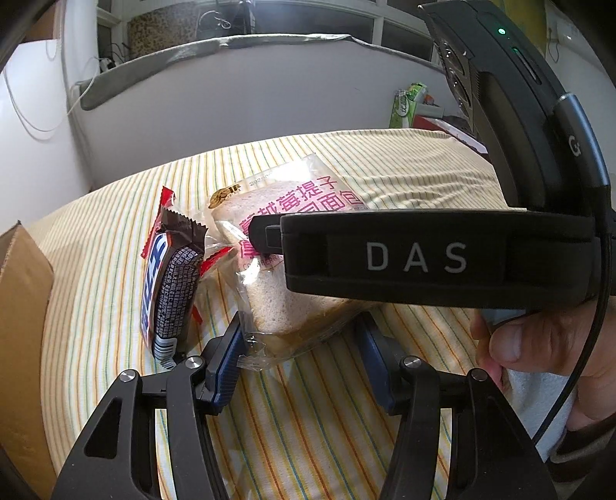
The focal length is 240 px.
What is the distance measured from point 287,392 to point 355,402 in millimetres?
30

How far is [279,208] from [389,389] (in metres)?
0.091

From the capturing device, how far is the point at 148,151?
53.3 centimetres

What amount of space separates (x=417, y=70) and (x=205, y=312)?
3.405 feet

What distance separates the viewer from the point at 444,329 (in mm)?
110

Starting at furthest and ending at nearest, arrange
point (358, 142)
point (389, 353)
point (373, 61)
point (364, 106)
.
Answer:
1. point (364, 106)
2. point (373, 61)
3. point (358, 142)
4. point (389, 353)

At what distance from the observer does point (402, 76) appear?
2.113ft

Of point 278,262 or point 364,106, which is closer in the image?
point 278,262

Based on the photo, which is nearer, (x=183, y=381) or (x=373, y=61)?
(x=183, y=381)

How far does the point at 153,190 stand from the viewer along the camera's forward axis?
0.192m

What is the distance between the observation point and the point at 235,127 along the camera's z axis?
0.609m

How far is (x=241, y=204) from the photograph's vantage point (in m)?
0.116

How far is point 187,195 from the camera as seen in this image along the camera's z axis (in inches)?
7.24

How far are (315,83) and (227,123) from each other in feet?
0.967

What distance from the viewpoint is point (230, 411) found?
0.083 metres

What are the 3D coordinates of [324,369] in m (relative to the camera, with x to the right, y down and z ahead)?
(0.009, 0.051, 0.098)

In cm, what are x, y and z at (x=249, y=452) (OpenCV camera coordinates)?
(-2.2, 8.1, 7.1)
